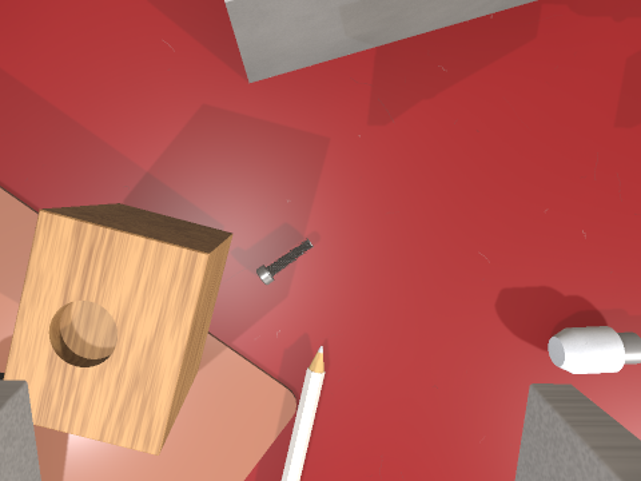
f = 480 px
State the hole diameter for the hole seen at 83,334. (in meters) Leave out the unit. 0.02
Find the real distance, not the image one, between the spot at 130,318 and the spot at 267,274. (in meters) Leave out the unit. 0.08
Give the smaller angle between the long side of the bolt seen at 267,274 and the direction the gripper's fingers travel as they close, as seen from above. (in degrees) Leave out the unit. 36
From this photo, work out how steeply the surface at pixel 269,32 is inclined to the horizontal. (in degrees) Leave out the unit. 90
